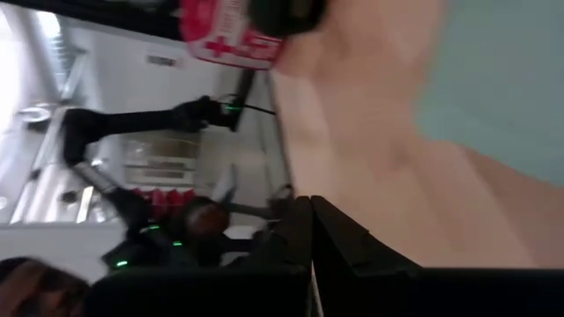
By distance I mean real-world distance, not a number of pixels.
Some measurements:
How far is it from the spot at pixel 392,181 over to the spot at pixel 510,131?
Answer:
9.8 centimetres
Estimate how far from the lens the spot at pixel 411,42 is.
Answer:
24.0 centimetres
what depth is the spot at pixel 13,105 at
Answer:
297.2 centimetres
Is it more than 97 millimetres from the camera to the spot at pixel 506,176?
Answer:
Yes
